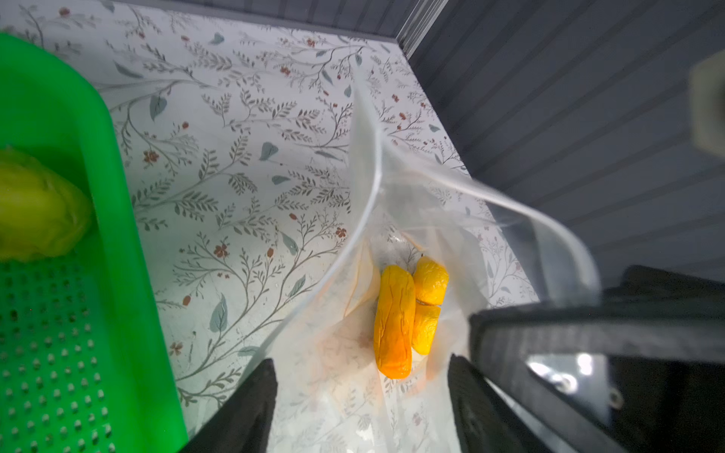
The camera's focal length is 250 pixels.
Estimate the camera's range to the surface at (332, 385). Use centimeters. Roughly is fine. The camera is 26 centimeters from the surface at (332, 385).
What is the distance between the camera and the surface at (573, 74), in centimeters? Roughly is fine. I'd say 42 centimeters.
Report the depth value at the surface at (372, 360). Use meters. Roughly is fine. 0.29 meters or so.
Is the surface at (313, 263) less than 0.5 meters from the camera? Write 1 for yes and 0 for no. 1
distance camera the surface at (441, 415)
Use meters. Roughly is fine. Depth: 0.31 meters.
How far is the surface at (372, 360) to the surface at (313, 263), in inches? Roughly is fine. roughly 5 inches
